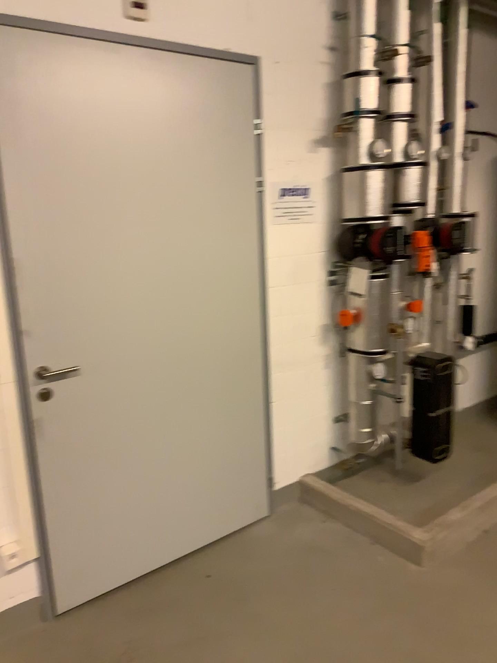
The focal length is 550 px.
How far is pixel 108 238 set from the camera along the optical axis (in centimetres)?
216

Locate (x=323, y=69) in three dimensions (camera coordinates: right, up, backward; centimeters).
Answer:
(38, 127, -276)

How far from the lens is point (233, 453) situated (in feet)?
8.93

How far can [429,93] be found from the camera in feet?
9.89

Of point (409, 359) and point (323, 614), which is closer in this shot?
point (323, 614)

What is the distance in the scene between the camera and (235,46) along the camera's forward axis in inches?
95.4

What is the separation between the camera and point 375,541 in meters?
2.62

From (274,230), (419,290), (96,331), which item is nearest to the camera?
(96,331)

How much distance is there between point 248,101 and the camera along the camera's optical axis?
2.50 meters

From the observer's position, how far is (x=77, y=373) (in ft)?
7.05

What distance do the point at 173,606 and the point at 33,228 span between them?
1.59 meters

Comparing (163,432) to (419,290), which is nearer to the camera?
(163,432)

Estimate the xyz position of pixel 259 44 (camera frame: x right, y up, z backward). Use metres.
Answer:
(0.05, 1.27, -2.50)

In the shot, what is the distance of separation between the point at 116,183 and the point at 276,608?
5.93ft

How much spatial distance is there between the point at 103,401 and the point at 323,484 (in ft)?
4.39

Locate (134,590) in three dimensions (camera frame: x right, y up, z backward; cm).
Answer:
(-48, -114, -237)

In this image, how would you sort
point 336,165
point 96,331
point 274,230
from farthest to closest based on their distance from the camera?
point 336,165, point 274,230, point 96,331

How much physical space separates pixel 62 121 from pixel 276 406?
1.67 m

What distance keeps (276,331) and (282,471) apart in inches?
30.6

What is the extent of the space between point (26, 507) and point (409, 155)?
101 inches

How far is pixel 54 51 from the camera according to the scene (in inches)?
76.3

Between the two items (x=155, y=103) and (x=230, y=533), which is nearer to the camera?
(x=155, y=103)

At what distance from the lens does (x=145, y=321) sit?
7.59 feet
